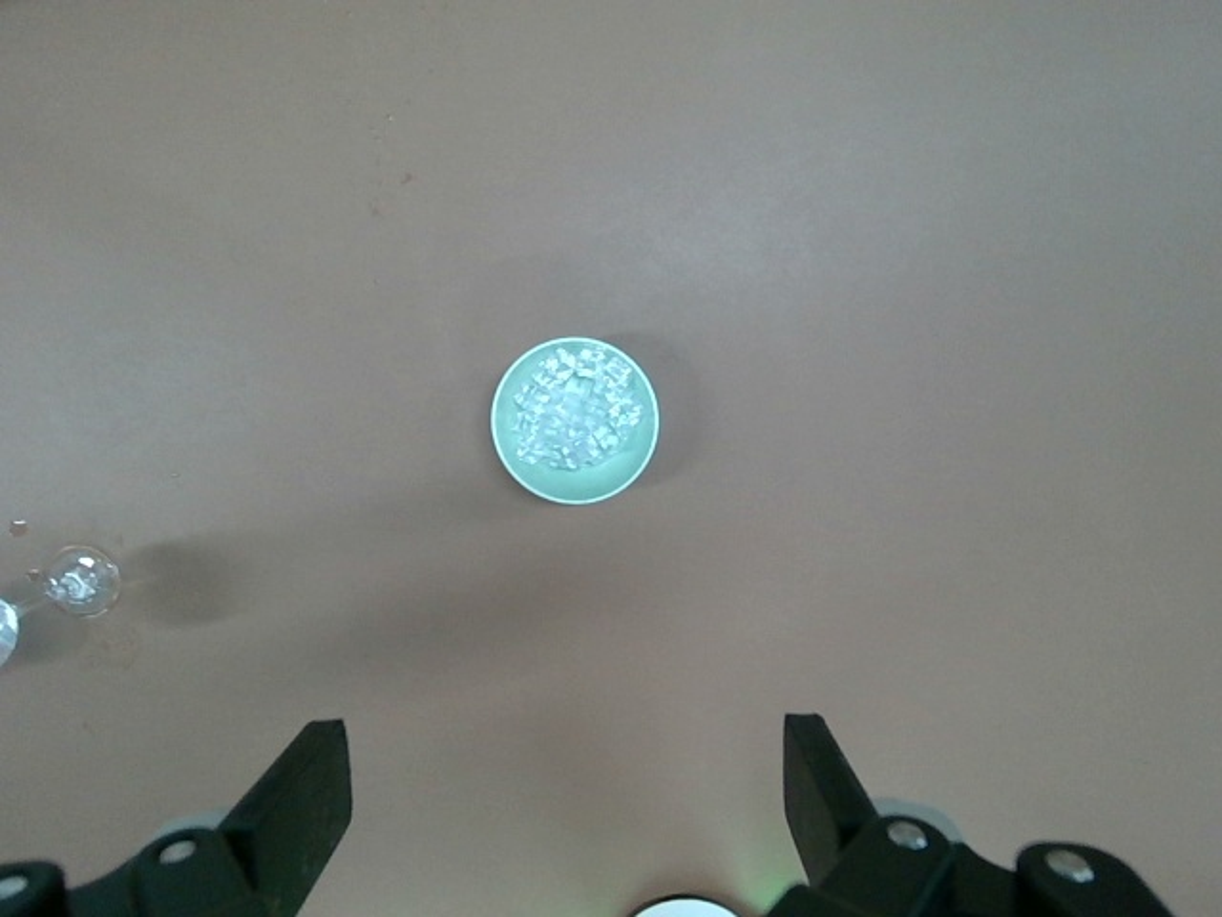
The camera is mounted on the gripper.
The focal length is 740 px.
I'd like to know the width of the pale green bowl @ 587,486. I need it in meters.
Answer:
Best guess: 0.136 meters.
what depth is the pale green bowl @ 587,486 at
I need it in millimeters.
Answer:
It's 613 millimeters away.
